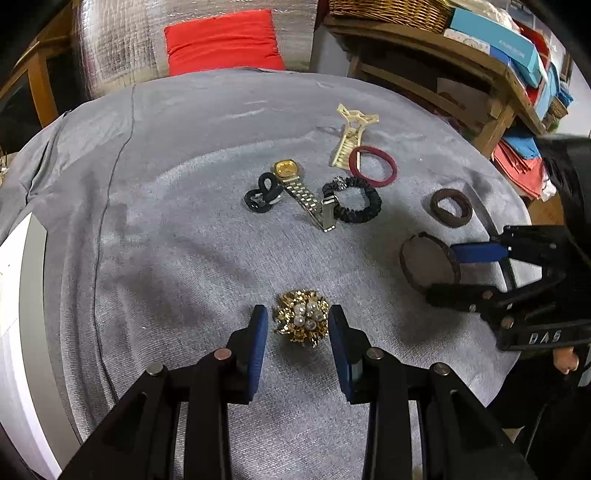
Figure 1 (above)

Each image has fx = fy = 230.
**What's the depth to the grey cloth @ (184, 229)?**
177 mm

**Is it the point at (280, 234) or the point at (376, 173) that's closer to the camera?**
the point at (280, 234)

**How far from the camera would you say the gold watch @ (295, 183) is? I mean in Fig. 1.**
204 mm

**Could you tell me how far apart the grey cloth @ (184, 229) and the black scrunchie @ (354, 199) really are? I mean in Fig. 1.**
153 mm

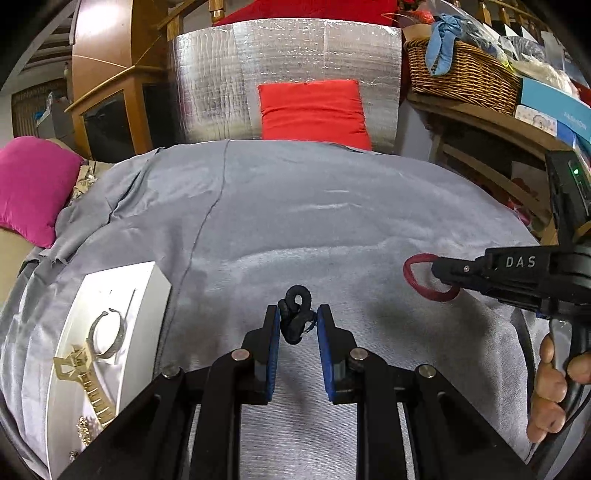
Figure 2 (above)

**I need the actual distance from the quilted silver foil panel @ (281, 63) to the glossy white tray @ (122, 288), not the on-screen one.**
947 mm

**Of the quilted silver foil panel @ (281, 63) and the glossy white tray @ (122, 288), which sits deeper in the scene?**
the quilted silver foil panel

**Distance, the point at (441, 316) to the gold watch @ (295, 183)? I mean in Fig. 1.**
170 mm

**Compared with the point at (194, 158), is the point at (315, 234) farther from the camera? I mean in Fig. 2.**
nope

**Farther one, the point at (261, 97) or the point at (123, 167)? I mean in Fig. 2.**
the point at (261, 97)

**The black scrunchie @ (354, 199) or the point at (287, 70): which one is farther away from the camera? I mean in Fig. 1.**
the point at (287, 70)

